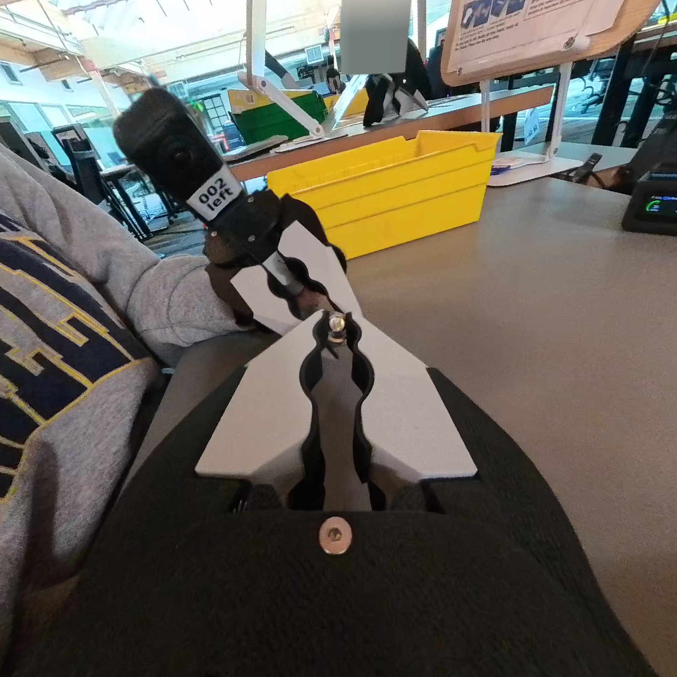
In terms of distance from the camera, by what margin does point [418, 61] exceed point [373, 217]?
19.8 inches.

Depth to point [630, 288], please.
9.5 inches.

i need the depth for point [29, 478]
6.8 inches.

Determine the distance from point [665, 390] to point [171, 133].
12.8 inches.

Distance of point [373, 217] relative to point [270, 459]?
13.9 inches.

